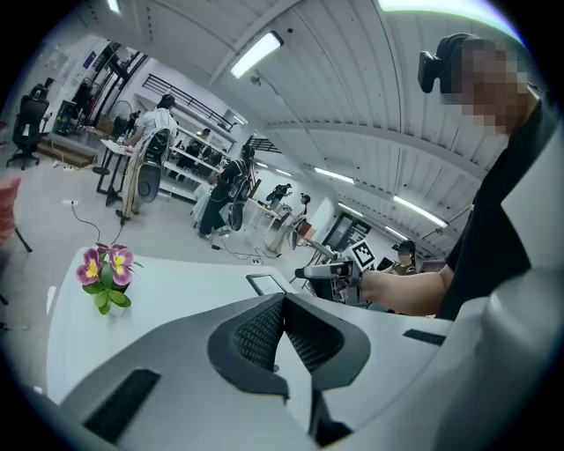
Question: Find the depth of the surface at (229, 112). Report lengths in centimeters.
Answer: about 661 cm

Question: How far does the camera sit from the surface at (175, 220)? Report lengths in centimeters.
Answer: about 192 cm

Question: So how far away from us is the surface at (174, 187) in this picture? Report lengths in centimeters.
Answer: about 250 cm

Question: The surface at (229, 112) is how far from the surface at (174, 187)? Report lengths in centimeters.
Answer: about 766 cm

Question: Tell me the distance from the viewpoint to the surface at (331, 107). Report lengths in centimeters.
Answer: about 166 cm

